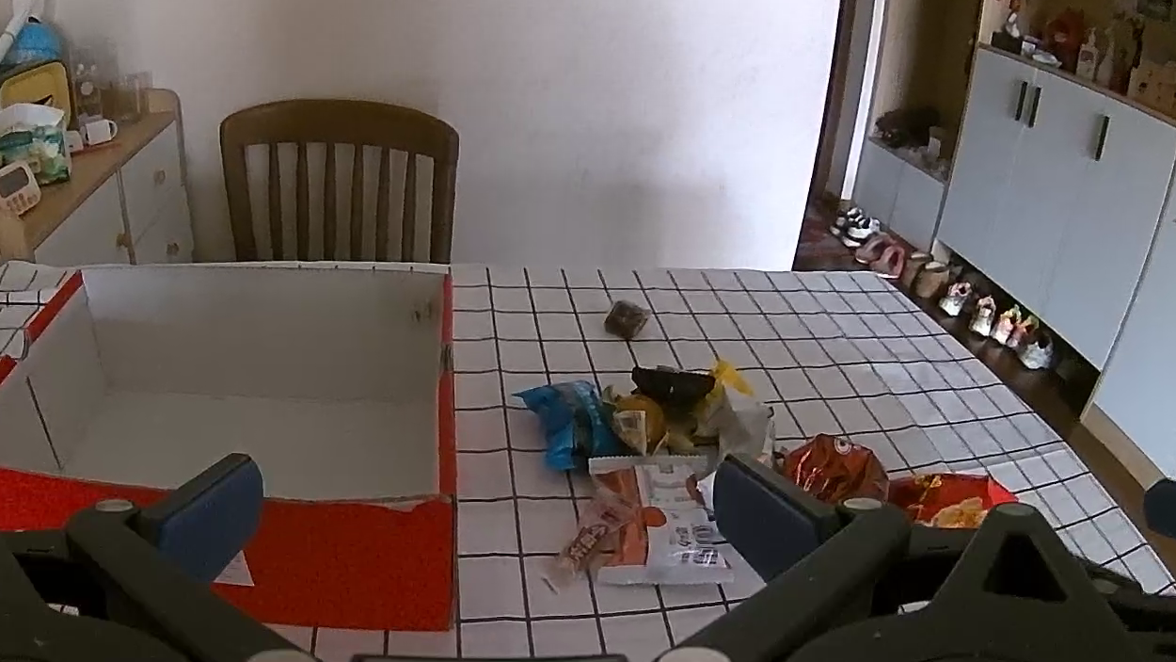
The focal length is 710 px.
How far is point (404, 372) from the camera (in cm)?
48.1
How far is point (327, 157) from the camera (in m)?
1.196
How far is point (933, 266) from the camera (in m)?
2.250
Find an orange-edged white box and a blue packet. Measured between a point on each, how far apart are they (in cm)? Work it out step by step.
Orange-edged white box: at (144, 376), depth ≈ 47.1 cm
Blue packet: at (572, 413), depth ≈ 44.5 cm
Difference in the image plane ≈ 30.6 cm
Depth difference = 47.1 − 44.5 = 2.6 cm
Total distance = √(difference in the image plane² + depth difference²) = √(30.6² + 2.6²) = 30.7 cm
